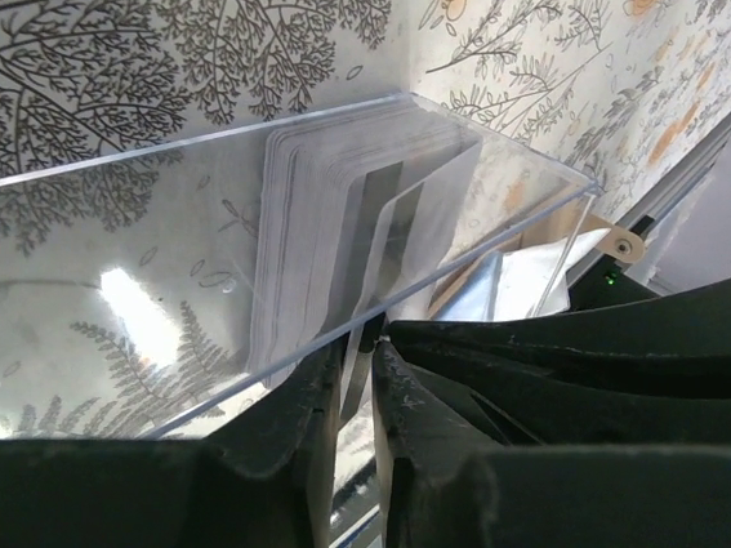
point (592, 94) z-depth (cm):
27.5
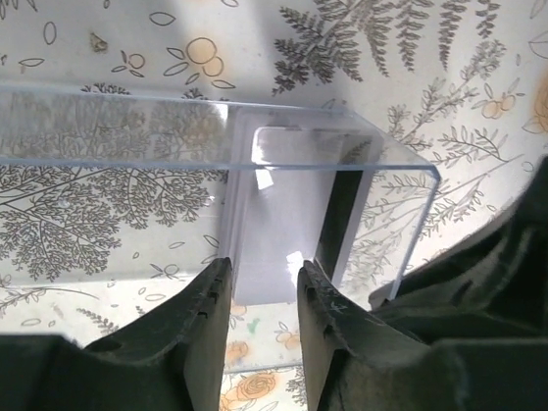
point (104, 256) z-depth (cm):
19.4
